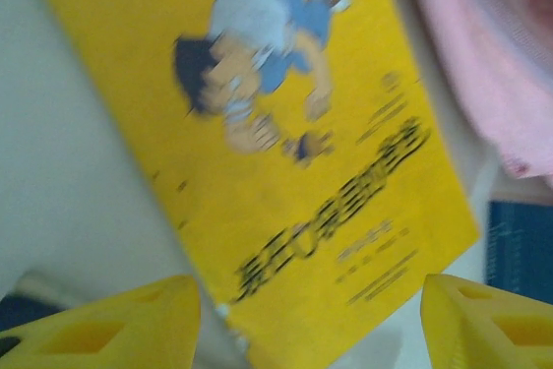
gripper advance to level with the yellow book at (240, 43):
11 cm
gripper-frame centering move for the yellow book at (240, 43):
left 3 cm; up 4 cm
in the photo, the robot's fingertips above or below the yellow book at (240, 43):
below
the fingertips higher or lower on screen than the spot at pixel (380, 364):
higher
